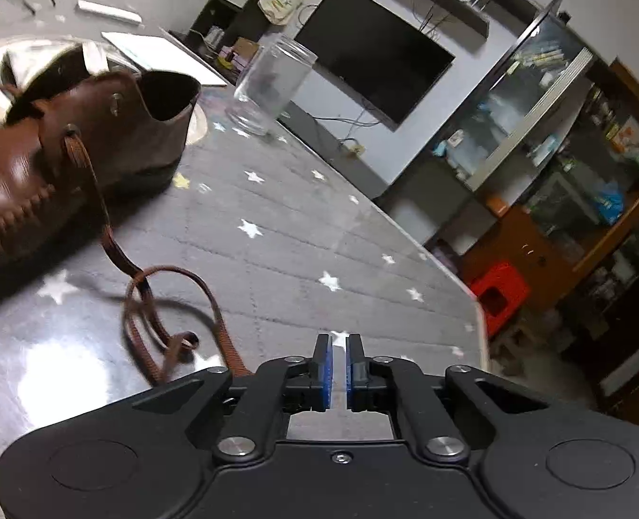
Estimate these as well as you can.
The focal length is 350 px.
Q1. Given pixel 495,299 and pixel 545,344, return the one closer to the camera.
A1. Going with pixel 495,299.

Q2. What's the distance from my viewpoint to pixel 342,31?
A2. Looks like 2.06 m.

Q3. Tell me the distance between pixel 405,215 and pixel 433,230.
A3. The distance is about 0.20 m.

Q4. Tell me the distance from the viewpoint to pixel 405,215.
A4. Maybe 2.24 m.

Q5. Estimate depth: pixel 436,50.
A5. The depth is 1.89 m.

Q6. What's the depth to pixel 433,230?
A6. I'd estimate 2.17 m.

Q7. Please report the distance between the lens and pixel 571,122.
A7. It's 1.63 m away.

